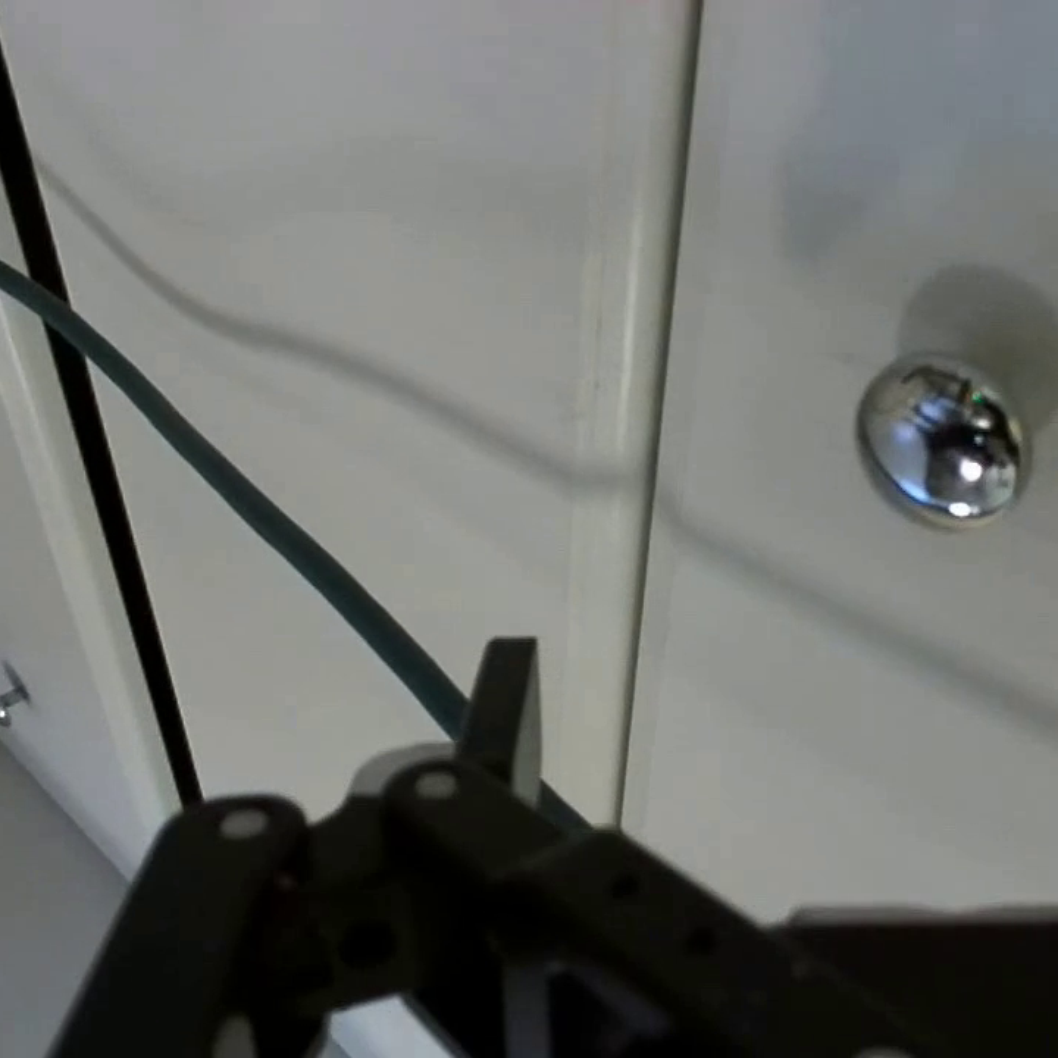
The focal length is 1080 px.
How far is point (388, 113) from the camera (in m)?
0.251
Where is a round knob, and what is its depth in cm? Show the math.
Location: (936, 423)
Endpoints: (886, 369), (996, 515)
Size in the image = √((996 - 886)² + (515 - 369)²) = 183 px
Physical size ≈ 3.3 cm
Distance = focal length × physical size / size in the image = 1080 × 3.3 / 183 = 19.5 cm
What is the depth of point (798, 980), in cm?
7.7
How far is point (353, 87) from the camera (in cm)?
25.5
